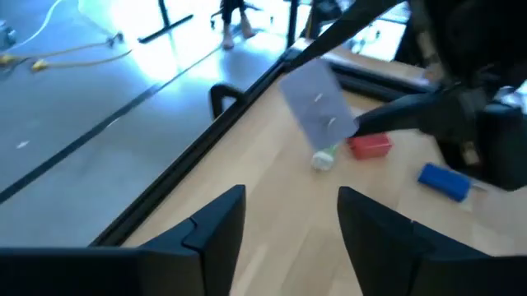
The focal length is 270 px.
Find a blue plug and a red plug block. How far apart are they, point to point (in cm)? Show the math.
Blue plug: pixel (449, 182), depth ≈ 37.6 cm
Red plug block: pixel (370, 146), depth ≈ 41.3 cm
Gap across the image ≈ 11.0 cm
Depth gap = 41.3 - 37.6 = 3.7 cm
Distance = sqrt(gap across the image^2 + depth gap^2) = sqrt(11.0^2 + 3.7^2) = 11.6 cm
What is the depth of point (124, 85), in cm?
198.0
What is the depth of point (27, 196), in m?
1.307
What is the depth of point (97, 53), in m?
2.275
